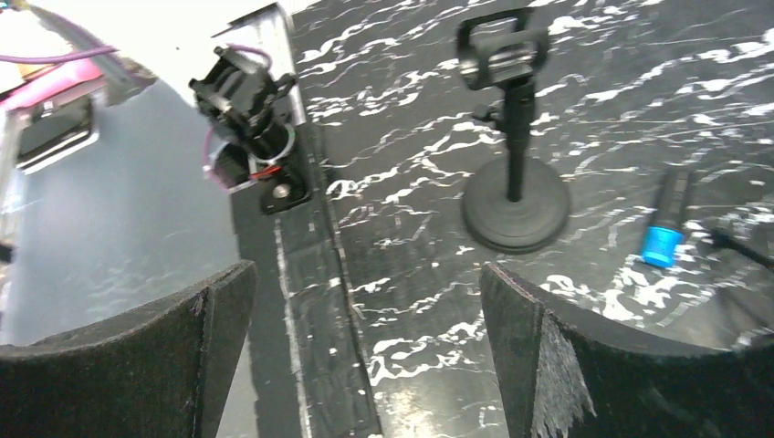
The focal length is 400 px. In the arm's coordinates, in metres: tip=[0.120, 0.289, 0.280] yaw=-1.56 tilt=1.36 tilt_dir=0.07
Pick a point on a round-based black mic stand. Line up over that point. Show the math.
Round-based black mic stand: at (517, 193)
Spot straight below the gripper: (453, 364)
Error right in the image ≈ 0.081 m
Error up in the image ≈ 0.151 m
Image right, in the arm's axes = (cos(yaw), sin(yaw)) = (cos(-1.56), sin(-1.56)) = (0.011, -1.000)
Image up, in the arm's axes = (-sin(yaw), cos(yaw)) = (1.000, 0.011)
Move = error right × image right + error up × image up = 0.081 × (0.011, -1.000) + 0.151 × (1.000, 0.011) = (0.152, -0.079) m
New position = tip + move = (0.120, 0.289) + (0.152, -0.079) = (0.272, 0.210) m
Length of the move = √(0.152² + (-0.079)²) = 0.171 m
Lined up before the move (within 0.02 m)? 0.171 ≥ 0.02, so no
